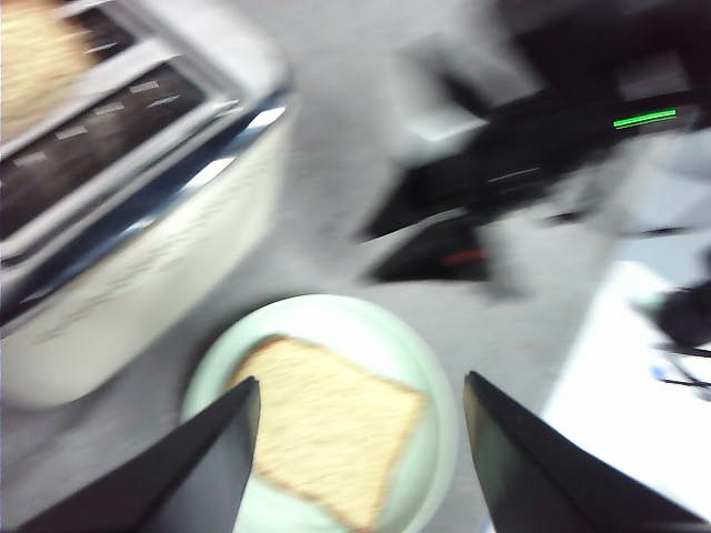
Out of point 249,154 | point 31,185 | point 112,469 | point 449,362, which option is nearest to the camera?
point 31,185

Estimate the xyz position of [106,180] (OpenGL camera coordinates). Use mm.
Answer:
(-127, 43, -251)

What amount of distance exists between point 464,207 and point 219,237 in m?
0.165

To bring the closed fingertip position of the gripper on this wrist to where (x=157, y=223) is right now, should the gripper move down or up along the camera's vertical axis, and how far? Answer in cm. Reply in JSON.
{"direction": "up", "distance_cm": 5.2}

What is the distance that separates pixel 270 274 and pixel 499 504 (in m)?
0.372

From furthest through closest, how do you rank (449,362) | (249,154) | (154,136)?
1. (449,362)
2. (249,154)
3. (154,136)

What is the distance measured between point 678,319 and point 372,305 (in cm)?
31.5

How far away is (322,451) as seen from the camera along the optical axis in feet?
1.265

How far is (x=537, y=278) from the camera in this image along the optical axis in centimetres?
52.5

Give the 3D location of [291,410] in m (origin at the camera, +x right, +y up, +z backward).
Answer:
(-0.056, -0.112, -0.393)

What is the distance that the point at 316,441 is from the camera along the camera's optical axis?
0.388 meters

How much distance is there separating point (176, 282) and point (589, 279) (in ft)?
1.379

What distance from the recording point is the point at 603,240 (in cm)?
57.1

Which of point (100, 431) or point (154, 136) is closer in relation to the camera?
point (154, 136)

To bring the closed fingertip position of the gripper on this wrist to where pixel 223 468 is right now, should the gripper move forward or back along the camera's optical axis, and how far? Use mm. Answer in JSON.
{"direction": "back", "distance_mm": 25}

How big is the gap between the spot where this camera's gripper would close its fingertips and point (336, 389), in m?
0.295

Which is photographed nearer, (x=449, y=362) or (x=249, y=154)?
(x=249, y=154)

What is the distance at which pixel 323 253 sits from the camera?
473mm

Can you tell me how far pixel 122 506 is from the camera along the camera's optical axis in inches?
2.81

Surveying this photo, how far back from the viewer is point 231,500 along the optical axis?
0.103m

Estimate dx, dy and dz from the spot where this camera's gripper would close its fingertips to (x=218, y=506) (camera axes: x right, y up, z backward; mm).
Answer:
(-29, -16, 27)

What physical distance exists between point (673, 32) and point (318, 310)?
31.7 cm

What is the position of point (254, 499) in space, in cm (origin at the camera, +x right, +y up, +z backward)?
(-8.1, -17.2, -37.5)

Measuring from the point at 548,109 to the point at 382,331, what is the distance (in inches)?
10.10

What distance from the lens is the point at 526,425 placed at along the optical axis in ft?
0.305

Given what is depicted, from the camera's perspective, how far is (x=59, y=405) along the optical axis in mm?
368

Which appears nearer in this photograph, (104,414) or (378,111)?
(104,414)
